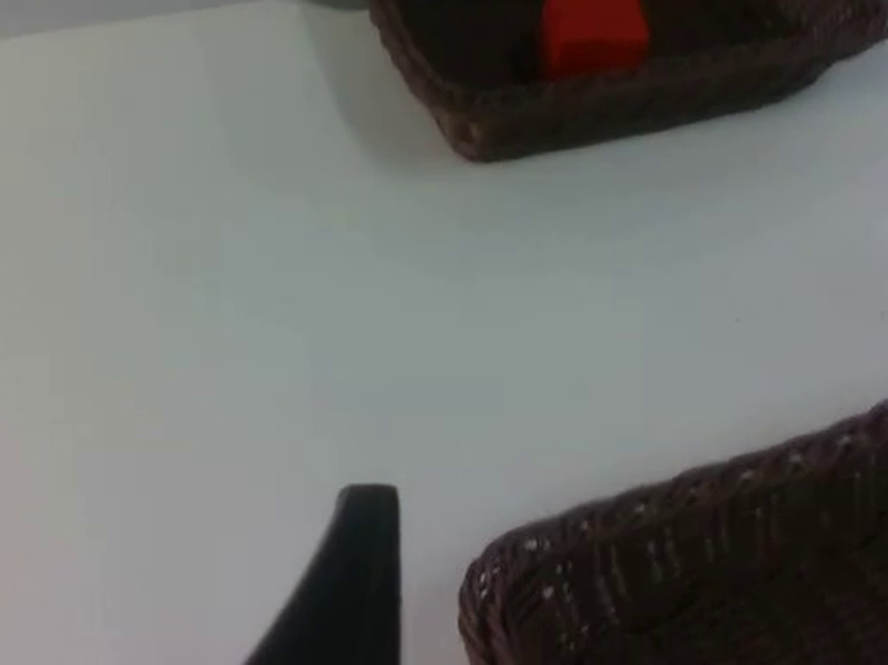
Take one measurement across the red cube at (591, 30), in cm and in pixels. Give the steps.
Physical span ≈ 5.8 cm
Edge pixels: (542, 30), (648, 30)
Apparent span = 648 − 542 = 106 px
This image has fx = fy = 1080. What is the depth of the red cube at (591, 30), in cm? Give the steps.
Distance from the camera = focal length × physical span ÷ apparent span = 1080 × 5.8 ÷ 106 = 59.1 cm
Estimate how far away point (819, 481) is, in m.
0.43
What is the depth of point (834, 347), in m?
0.54
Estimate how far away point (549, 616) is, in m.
0.41
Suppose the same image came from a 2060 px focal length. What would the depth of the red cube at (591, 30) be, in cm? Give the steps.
Distance from the camera = focal length × physical span ÷ apparent span = 2060 × 5.8 ÷ 106 = 112.7 cm
